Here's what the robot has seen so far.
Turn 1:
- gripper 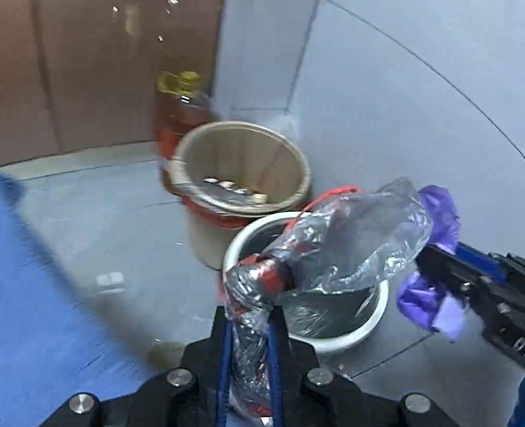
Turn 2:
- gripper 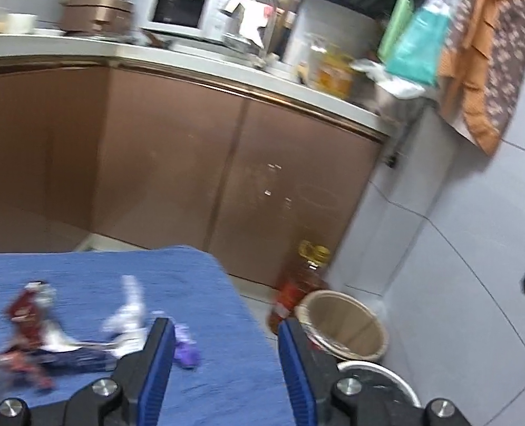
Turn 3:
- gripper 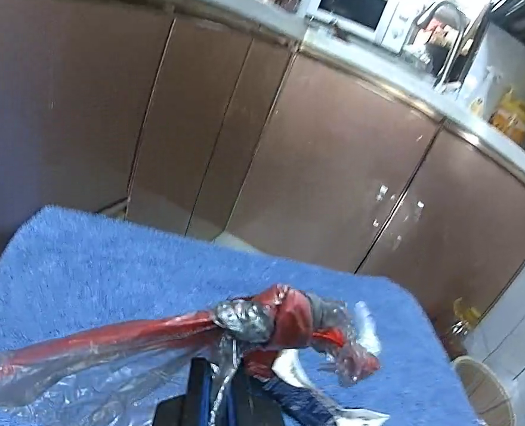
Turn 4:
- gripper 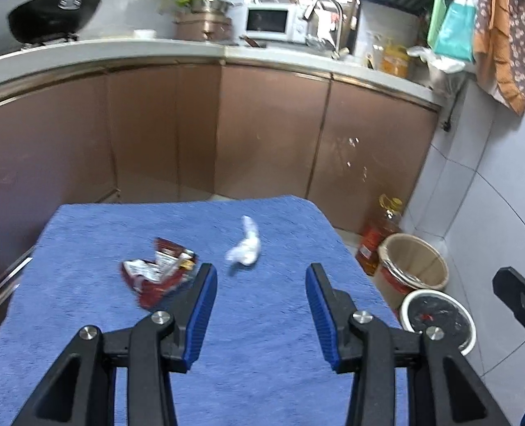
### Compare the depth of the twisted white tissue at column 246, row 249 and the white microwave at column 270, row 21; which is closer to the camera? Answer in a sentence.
It looks like the twisted white tissue is nearer.

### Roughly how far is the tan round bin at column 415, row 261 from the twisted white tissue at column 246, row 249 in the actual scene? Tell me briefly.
Roughly 79.1 centimeters in a straight line.

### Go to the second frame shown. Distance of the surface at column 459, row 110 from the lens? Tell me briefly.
Around 68.1 centimeters.

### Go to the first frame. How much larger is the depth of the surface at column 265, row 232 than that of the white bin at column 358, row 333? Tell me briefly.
by 13.0 centimeters

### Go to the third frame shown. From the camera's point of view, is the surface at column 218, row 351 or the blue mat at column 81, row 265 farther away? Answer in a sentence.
The farther one is the blue mat at column 81, row 265.

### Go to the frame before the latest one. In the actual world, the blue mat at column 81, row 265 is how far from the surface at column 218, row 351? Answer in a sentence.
It's about 30.2 centimeters.

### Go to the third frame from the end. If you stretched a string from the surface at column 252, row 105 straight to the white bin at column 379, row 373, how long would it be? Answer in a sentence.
I get 81.7 centimeters.

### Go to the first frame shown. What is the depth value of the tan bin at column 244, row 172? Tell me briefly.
Approximately 80.5 centimeters.

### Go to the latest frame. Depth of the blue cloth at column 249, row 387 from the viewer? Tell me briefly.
Estimated at 23.4 centimeters.

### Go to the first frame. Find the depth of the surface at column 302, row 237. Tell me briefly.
11.4 centimeters.

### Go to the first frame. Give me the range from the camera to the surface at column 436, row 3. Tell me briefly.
Depth: 30.9 centimeters.

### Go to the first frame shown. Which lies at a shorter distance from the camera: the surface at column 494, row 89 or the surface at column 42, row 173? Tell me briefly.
The surface at column 494, row 89, it seems.

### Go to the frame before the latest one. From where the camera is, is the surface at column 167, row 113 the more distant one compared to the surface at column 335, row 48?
No.

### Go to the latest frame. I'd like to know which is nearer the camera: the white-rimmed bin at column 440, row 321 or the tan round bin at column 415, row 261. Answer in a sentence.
The white-rimmed bin is nearer the lens.

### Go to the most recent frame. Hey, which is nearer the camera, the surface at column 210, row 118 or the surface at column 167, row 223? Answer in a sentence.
The surface at column 167, row 223 is closer to the camera.

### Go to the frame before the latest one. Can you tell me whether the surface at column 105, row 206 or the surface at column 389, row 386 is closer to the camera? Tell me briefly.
The surface at column 389, row 386, I think.

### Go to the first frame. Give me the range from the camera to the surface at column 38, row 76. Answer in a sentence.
The surface at column 38, row 76 sits about 60.4 centimeters away.

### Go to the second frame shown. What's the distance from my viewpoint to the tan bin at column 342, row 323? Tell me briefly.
98.2 centimeters or so.

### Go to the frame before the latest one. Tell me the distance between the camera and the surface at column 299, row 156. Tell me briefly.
Maybe 107.5 centimeters.

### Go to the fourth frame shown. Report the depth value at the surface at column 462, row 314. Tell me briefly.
Roughly 50.1 centimeters from the viewpoint.

